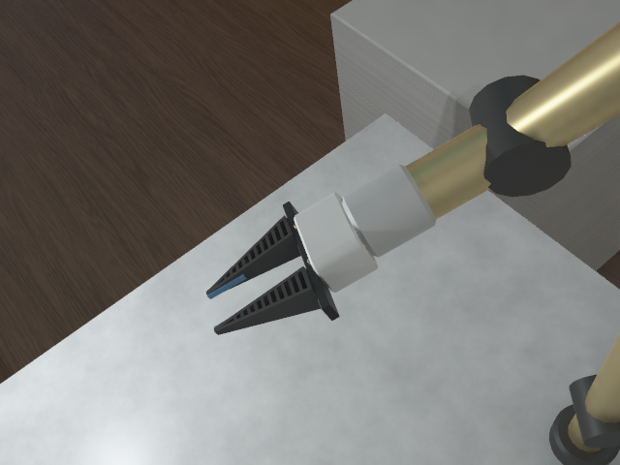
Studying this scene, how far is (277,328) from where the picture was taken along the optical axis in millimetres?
858

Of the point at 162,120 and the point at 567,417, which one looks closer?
the point at 567,417

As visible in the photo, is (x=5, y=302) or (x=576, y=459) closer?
(x=576, y=459)

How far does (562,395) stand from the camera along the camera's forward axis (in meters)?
0.763

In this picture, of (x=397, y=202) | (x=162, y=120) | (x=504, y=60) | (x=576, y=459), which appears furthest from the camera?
(x=162, y=120)

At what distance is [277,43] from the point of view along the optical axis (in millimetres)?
2494

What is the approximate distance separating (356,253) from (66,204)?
76.88 inches

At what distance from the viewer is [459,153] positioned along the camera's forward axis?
1.333 feet

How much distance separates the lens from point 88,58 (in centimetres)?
258.4

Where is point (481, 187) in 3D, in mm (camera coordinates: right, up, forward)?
(107, 28, 411)

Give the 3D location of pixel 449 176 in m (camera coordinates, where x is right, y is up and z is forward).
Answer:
(0.086, 0.034, 0.406)

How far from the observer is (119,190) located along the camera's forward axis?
2179 mm

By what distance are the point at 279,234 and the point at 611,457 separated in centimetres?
46.8

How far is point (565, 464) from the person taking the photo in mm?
714

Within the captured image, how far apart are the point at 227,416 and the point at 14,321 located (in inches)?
54.37

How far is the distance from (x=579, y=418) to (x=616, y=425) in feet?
0.119

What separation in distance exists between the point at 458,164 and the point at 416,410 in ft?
1.473

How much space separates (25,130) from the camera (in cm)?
239.9

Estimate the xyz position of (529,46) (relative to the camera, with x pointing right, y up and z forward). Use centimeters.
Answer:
(40.3, 34.1, 121.0)

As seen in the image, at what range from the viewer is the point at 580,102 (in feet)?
1.128

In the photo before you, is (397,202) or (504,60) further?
(504,60)

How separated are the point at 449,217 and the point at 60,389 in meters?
0.568

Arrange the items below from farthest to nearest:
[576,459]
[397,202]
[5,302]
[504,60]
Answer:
[5,302], [504,60], [576,459], [397,202]
